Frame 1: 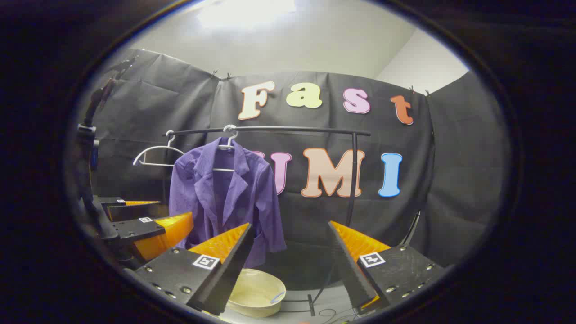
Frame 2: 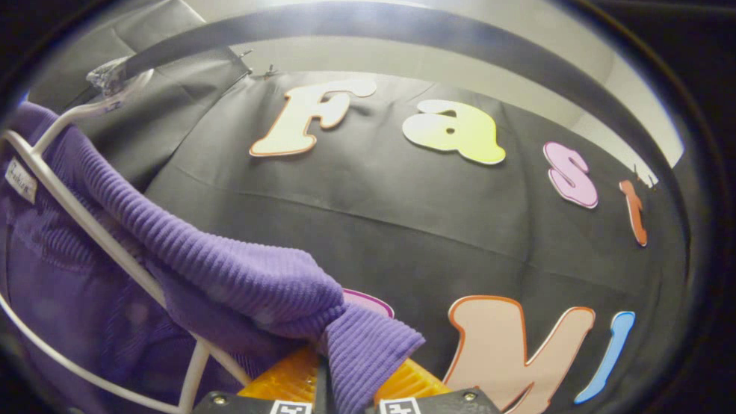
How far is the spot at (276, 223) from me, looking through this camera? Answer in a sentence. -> It's 40.9 centimeters away.
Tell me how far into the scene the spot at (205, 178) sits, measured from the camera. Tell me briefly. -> About 48.3 centimeters.
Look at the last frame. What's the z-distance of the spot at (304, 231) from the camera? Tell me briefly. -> Depth: 39.6 centimeters.
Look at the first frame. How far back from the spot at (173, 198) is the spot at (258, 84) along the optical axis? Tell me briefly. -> By about 58.1 centimeters.
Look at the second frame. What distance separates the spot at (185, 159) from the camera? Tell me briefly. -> Depth: 49.7 centimeters.
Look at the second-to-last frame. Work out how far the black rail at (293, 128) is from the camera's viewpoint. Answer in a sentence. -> It's roughly 51.0 centimeters from the lens.
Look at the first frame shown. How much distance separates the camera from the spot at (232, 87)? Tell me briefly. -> 101.9 centimeters.
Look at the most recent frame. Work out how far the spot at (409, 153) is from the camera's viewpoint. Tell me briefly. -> Roughly 48.2 centimeters.
